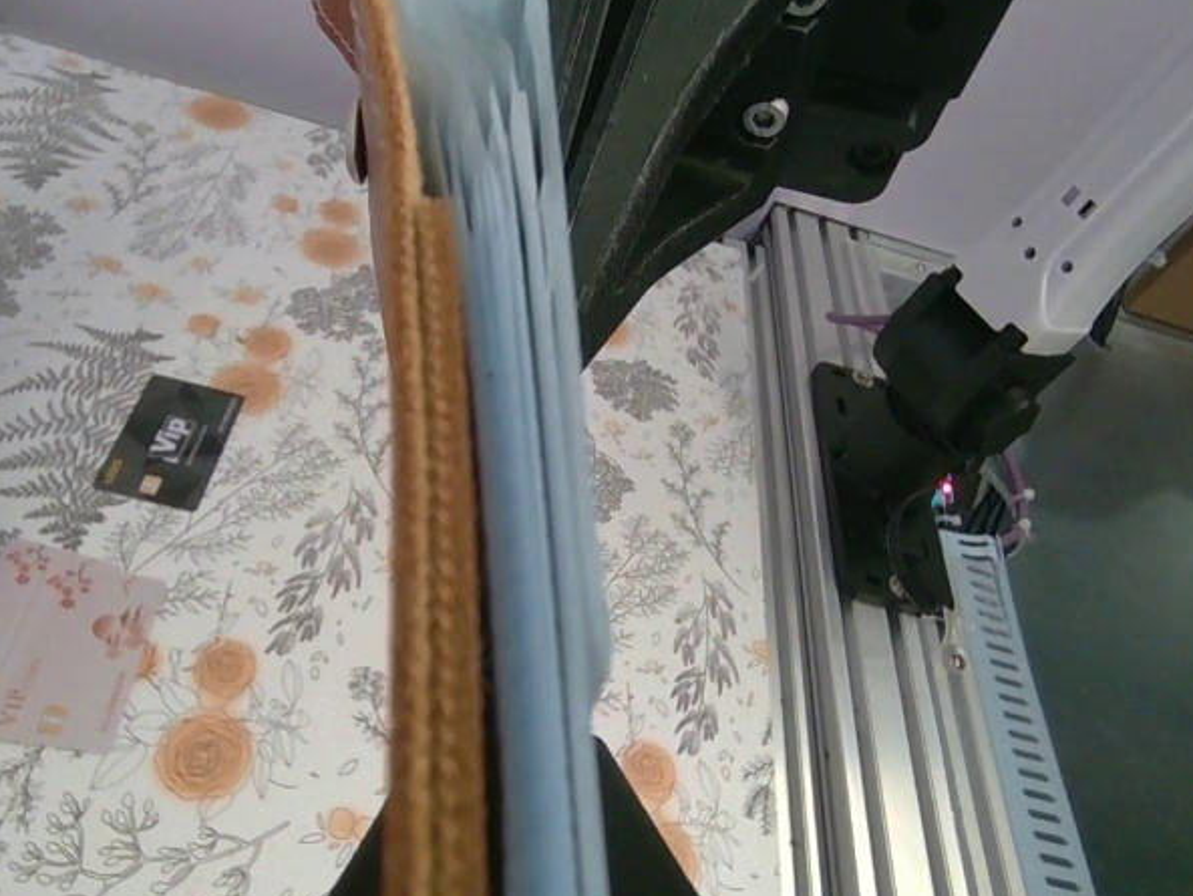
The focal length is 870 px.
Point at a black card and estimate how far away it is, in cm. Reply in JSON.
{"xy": [172, 443], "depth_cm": 46.6}
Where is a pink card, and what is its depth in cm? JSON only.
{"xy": [41, 649], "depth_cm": 38.0}
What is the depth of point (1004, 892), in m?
0.413
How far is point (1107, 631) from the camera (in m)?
0.538
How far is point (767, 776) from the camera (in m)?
0.426
